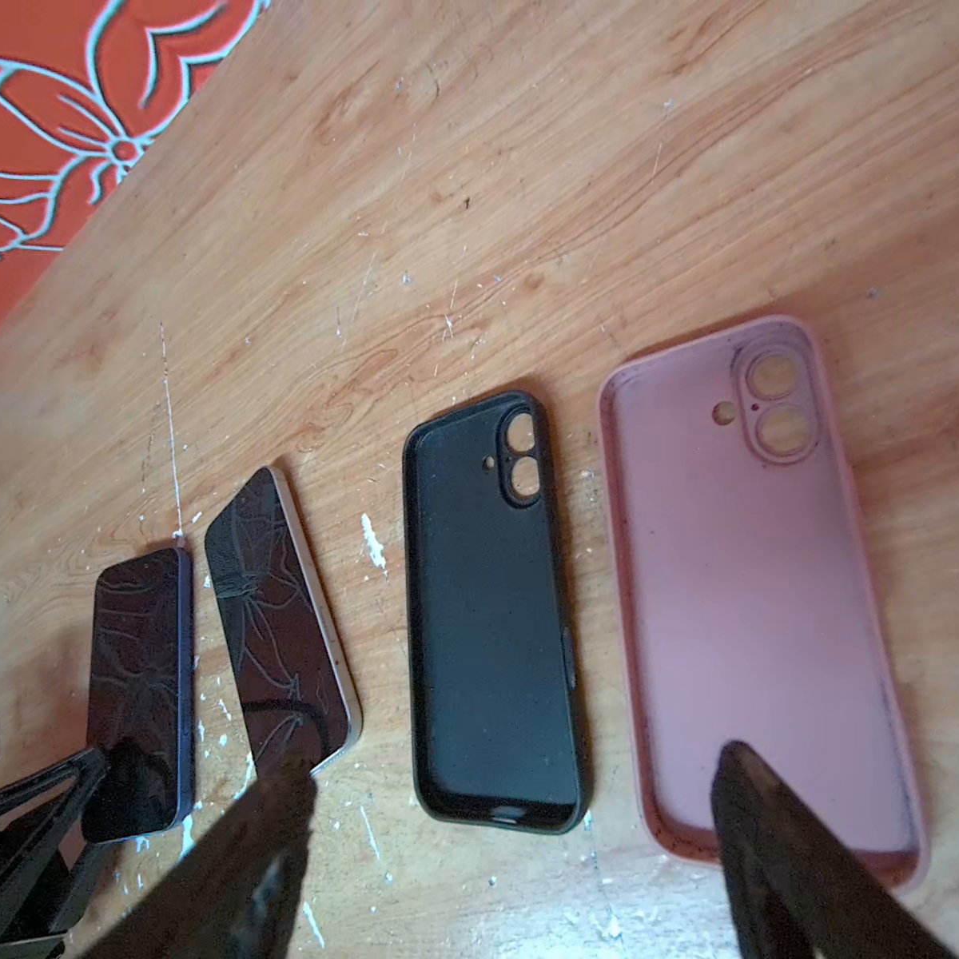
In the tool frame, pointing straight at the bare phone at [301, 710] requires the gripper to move down.
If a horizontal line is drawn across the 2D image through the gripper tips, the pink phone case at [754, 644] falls above it.
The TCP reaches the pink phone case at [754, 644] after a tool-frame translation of 7.2 cm right, 3.1 cm down and 6.3 cm forward.
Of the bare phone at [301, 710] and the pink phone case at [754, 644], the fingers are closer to the pink phone case.
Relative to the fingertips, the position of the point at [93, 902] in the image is lower.
